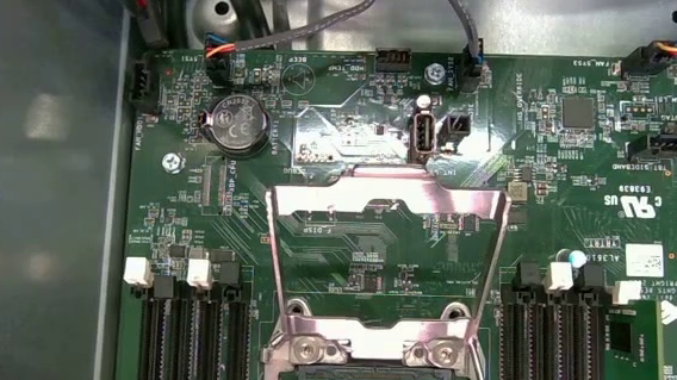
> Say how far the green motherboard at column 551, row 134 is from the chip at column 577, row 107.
0.5 inches
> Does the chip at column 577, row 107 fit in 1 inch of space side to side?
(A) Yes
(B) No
A
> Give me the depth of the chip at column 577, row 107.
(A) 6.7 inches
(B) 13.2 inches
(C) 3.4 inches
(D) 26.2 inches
A
